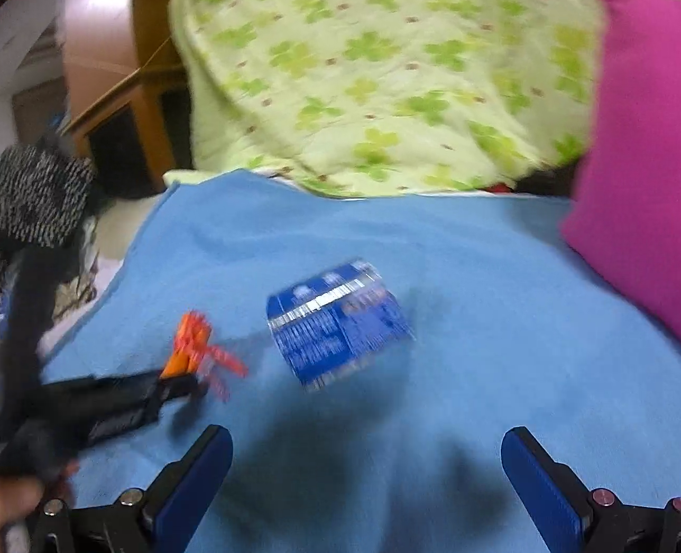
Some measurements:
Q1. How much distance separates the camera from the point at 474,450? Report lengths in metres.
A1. 0.15 metres

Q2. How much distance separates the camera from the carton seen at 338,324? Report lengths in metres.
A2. 0.22 metres

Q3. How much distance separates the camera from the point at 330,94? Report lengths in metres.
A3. 0.72 metres

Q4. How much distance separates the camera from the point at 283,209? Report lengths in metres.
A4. 0.52 metres

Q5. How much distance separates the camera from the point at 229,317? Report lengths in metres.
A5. 0.32 metres

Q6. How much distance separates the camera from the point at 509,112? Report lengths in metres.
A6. 0.60 metres

